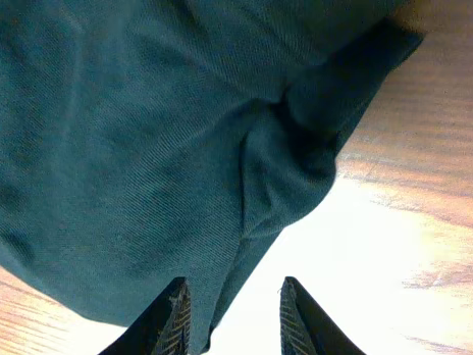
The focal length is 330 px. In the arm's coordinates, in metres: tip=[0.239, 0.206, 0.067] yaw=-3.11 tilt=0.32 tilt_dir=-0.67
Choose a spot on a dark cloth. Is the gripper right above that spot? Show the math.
Dark cloth: pixel (140, 121)
Where the gripper would land: (267, 233)
Error right in the image ≈ -0.054 m
Error up in the image ≈ 0.049 m
Image right, in the arm's axes = (cos(yaw), sin(yaw)) = (cos(-3.11), sin(-3.11)) = (-1.000, -0.032)
Image up, in the arm's axes = (-sin(yaw), cos(yaw)) = (0.032, -1.000)
Move = error right × image right + error up × image up = -0.054 × (-1.000, -0.032) + 0.049 × (0.032, -1.000) = (0.056, -0.047) m
Goal = tip + move = (0.239, 0.206) + (0.056, -0.047) = (0.295, 0.159) m
Length of the move = √(0.056² + (-0.047)²) = 0.073 m
Lined up (within 0.02 m)? 0.073 ≥ 0.02, so no
